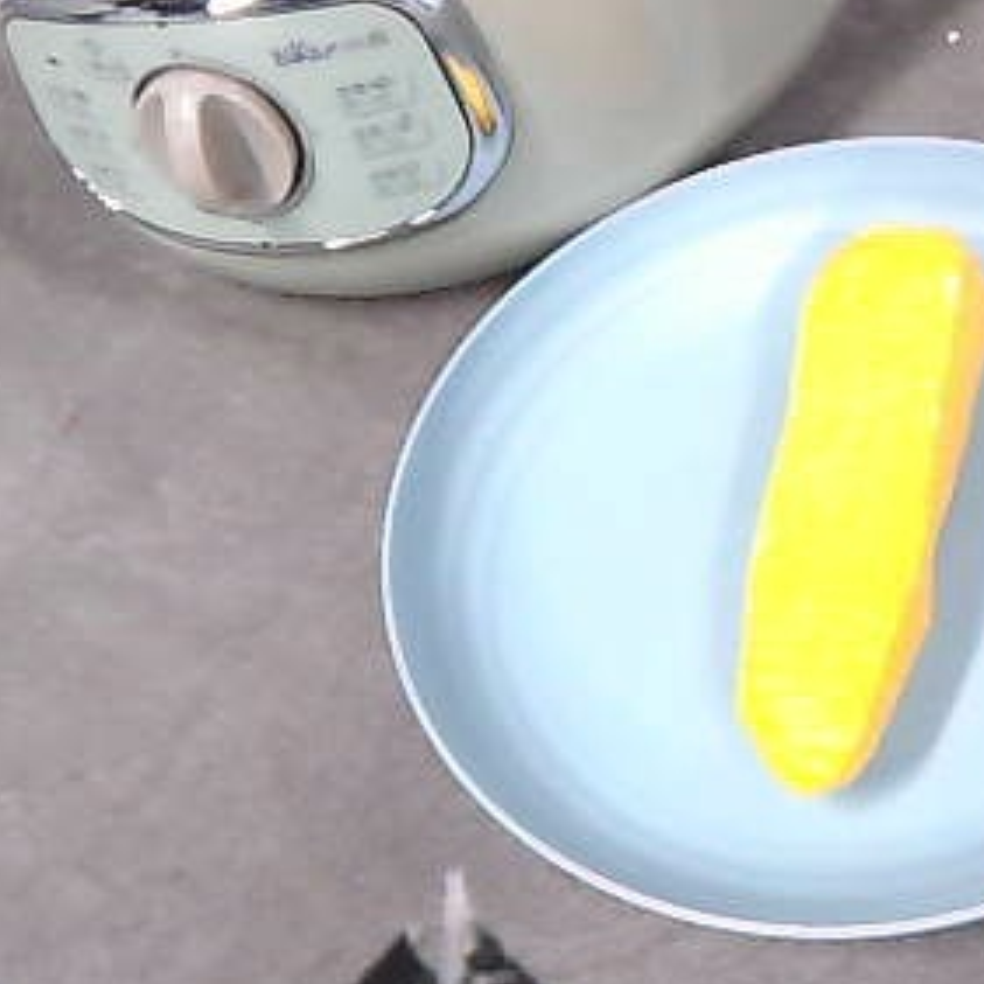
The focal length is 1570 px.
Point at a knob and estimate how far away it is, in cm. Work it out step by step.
Location: (222, 141)
Edges: (154, 73), (285, 204)
Span in pixels = sqrt((285 - 154)^2 + (204 - 73)^2) = 185 px
Actual span: about 4.0 cm
Distance from the camera = focal length * actual span / span in pixels = 1570 * 4.0 / 185 = 33.9 cm
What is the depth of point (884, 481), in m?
0.326
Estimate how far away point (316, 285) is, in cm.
41.7
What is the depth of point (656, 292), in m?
0.401
